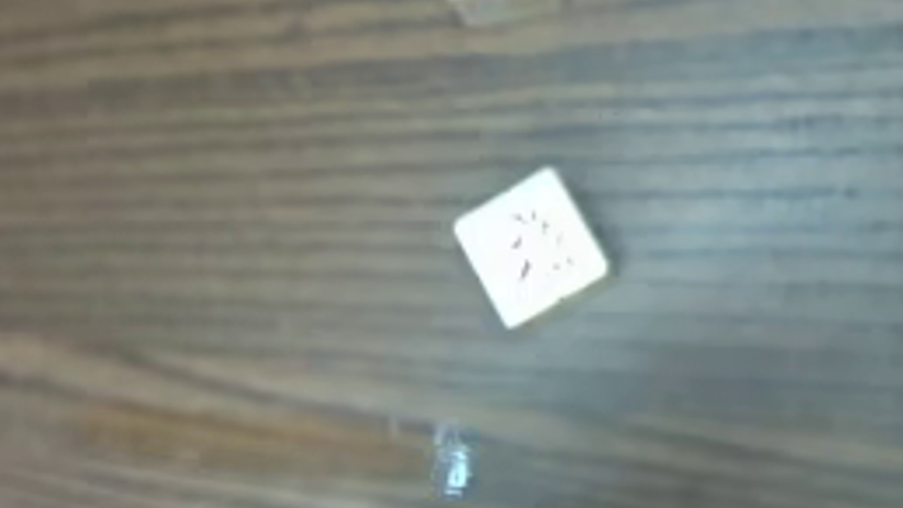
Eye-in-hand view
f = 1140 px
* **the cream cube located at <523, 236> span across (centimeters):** 2.9
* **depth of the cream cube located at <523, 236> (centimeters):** 29.0
